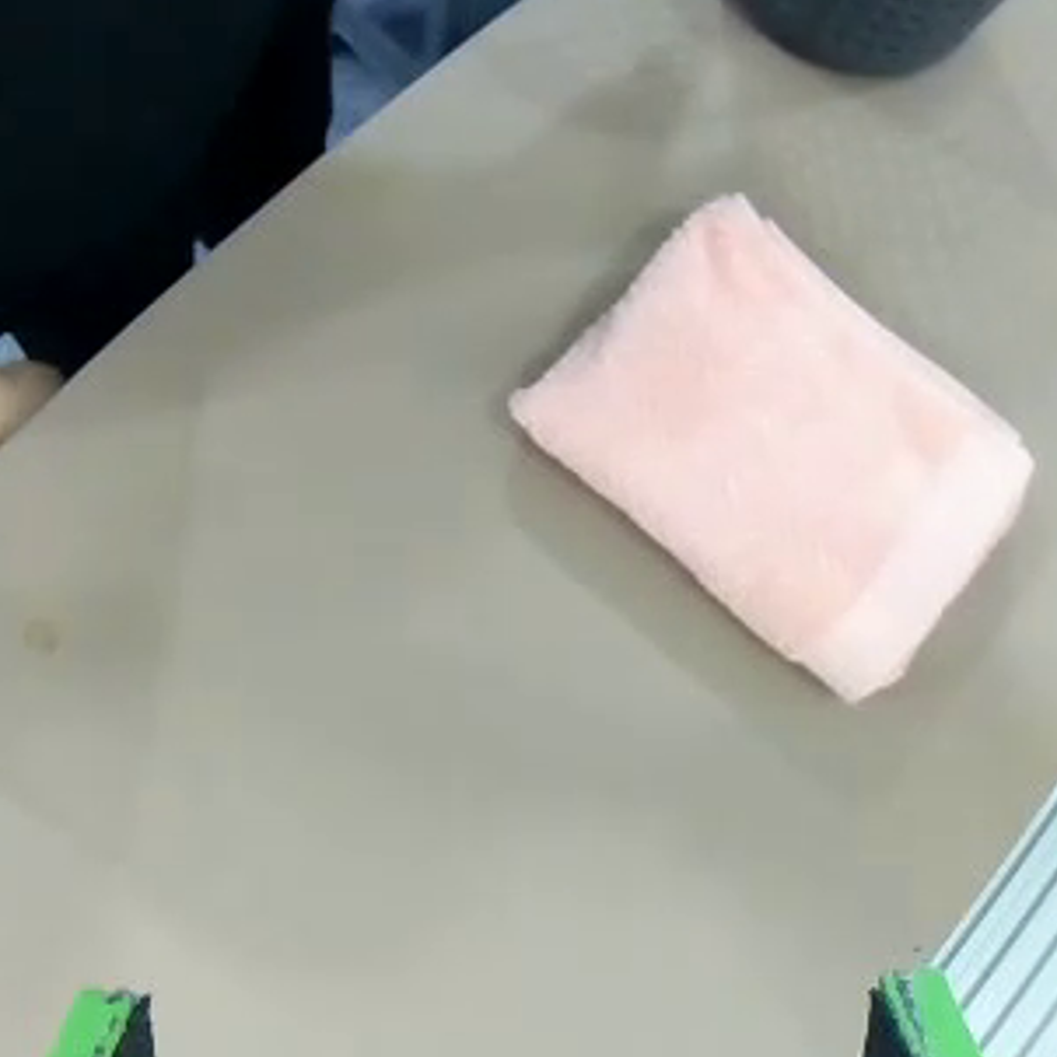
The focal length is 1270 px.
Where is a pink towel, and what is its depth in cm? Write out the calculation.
Position in the image: (813, 467)
Endpoints: (619, 303), (956, 593)
Apparent size = sqrt((956 - 619)**2 + (593 - 303)**2) = 445 px
Real size ~ 24.9 cm
Distance from the camera = focal length * real size / apparent size = 1270 * 24.9 / 445 = 71.1 cm
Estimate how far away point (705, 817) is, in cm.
69.7
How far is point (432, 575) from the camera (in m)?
0.711
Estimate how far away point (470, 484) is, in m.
0.726
